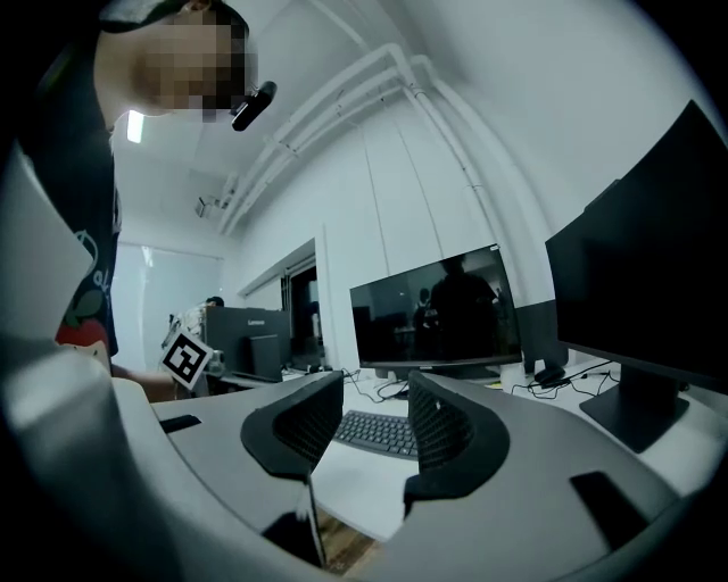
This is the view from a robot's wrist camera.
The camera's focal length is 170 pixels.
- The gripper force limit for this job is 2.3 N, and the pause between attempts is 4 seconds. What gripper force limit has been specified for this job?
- 2.3 N
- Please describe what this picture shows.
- A fisheye view from a gripper shows a white desk with a keyboard and dark monitors in a room with pipes along the wall, while a person with a blurred face stands at the left.
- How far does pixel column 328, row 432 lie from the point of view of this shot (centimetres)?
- It's 8.8 cm away.
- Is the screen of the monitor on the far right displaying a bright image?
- No, it is dark.
